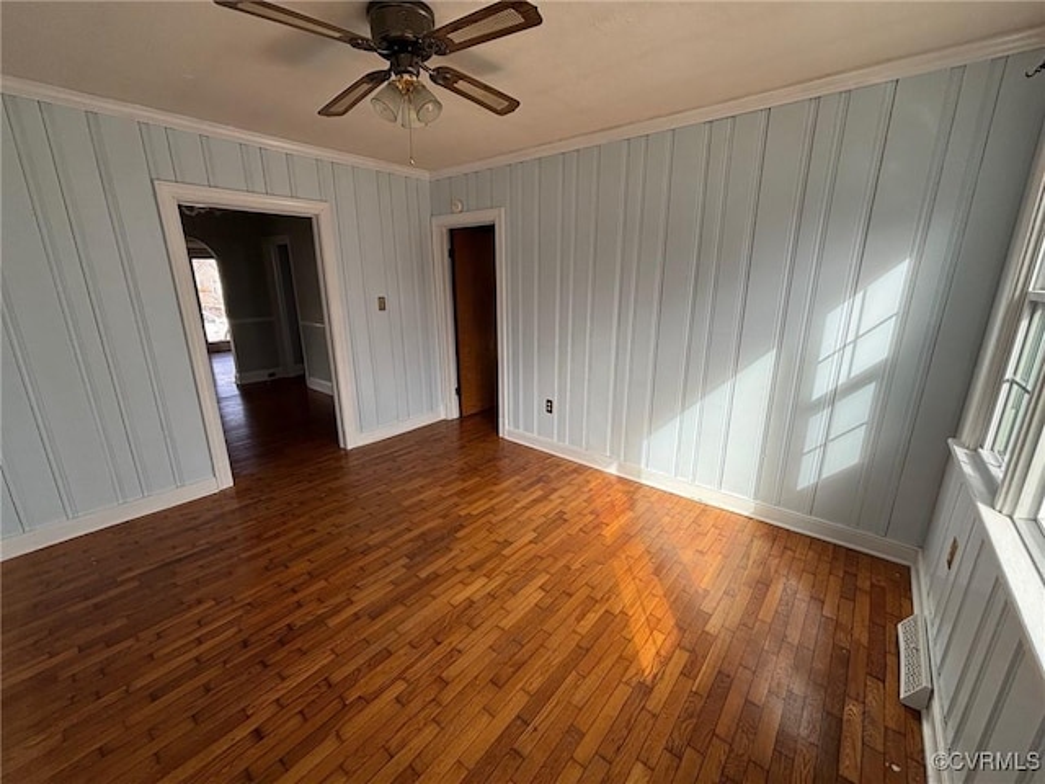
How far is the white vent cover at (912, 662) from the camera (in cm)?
160.6
